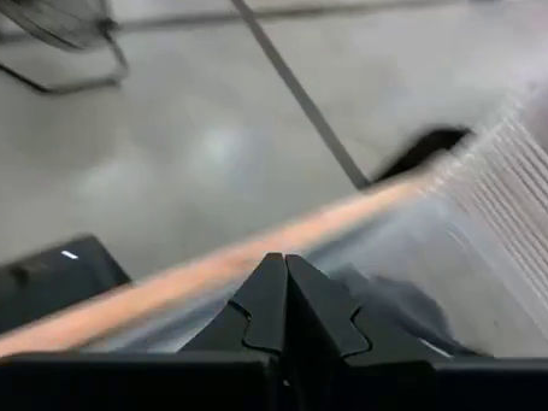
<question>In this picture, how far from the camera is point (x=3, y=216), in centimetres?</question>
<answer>about 102.3 cm</answer>
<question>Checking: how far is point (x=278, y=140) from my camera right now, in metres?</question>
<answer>about 1.529 m</answer>
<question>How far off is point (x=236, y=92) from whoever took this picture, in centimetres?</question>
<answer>about 158.1 cm</answer>
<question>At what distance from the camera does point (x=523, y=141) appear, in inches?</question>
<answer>about 6.8 in</answer>
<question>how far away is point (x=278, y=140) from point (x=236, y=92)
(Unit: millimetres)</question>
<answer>about 272 mm</answer>
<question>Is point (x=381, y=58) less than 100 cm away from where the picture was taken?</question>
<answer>no</answer>
